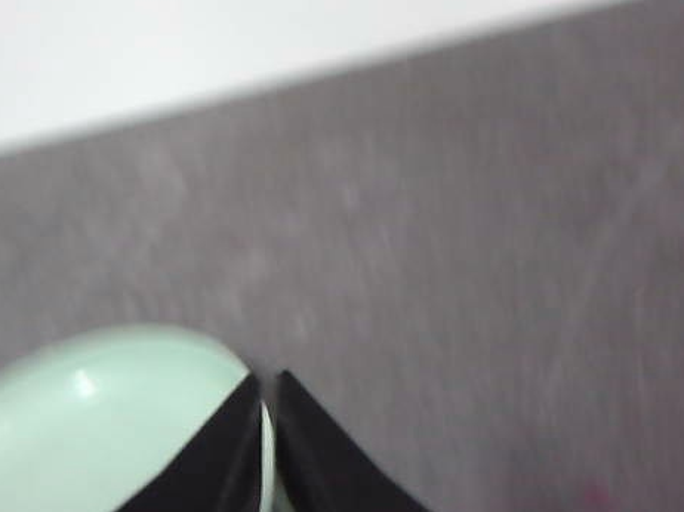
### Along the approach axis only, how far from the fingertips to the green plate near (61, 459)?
6.5 inches

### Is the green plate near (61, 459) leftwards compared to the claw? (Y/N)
Y

